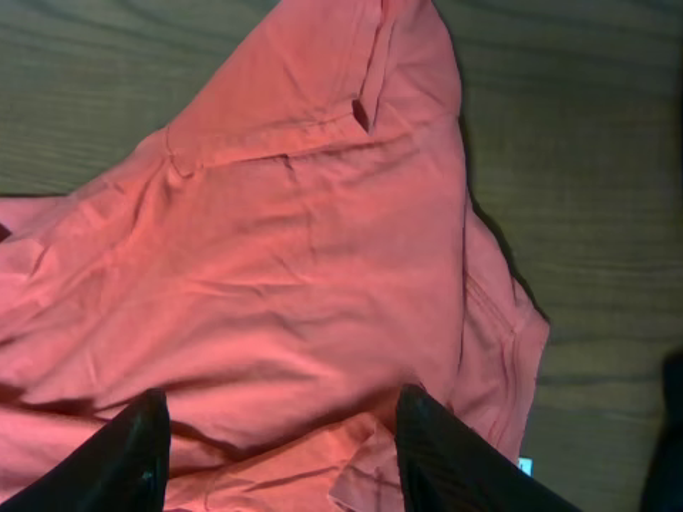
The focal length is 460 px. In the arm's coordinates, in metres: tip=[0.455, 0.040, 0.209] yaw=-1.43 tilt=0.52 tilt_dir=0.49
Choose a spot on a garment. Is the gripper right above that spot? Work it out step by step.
Garment: at (265, 276)
Going straight down, the gripper lands at: (342, 324)
Gap right in the picture: about -0.052 m
Gap up in the picture: about 0.031 m
Picture right, in the arm's axes = (cos(yaw), sin(yaw)) = (cos(-1.43), sin(-1.43)) = (0.140, -0.990)
Picture up, in the arm's axes = (-sin(yaw), cos(yaw)) = (0.990, 0.140)
Move = gap right * picture right + gap up * picture up = -0.052 * (0.140, -0.990) + 0.031 * (0.990, 0.140) = (0.023, 0.056) m
Target = tip + move = (0.455, 0.040) + (0.023, 0.056) = (0.478, 0.096) m
Length of the move = sqrt(0.023^2 + 0.056^2) = 0.061 m
Lined up (within 0.02 m)? 0.061 >= 0.02, so no
